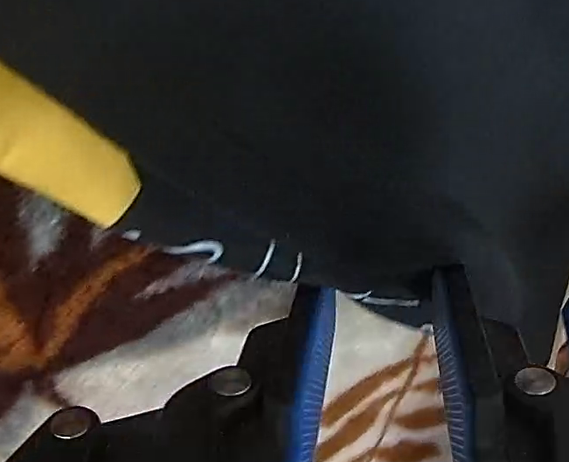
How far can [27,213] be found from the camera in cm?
8.0

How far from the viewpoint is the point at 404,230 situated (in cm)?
11.1

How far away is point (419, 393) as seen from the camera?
0.563ft

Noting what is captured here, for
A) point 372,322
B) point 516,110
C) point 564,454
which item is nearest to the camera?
point 564,454

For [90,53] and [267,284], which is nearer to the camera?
[90,53]

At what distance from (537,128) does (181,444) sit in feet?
0.339

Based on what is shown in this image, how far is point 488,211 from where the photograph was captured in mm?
120

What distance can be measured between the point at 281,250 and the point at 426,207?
0.033 m

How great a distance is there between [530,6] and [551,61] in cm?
1.6

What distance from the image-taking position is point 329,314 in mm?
112

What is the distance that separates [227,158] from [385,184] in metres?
0.033

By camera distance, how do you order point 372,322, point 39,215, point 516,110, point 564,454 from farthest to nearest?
point 372,322 → point 516,110 → point 39,215 → point 564,454

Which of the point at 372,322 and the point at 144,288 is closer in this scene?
the point at 144,288

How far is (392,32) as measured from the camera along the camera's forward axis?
3.53 inches

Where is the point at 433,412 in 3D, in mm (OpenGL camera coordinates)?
(52, -69, -186)

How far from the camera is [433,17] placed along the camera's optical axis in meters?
0.091

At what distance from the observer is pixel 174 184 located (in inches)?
3.49

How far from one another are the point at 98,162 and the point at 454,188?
0.073m

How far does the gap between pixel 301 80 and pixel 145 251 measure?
41 millimetres

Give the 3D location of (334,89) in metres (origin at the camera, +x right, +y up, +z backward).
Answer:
(0.008, 0.025, -0.091)

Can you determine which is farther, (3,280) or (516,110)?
(516,110)

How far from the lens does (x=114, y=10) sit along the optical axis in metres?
0.070

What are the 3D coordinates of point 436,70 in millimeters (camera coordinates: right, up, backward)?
(29, 31, -97)
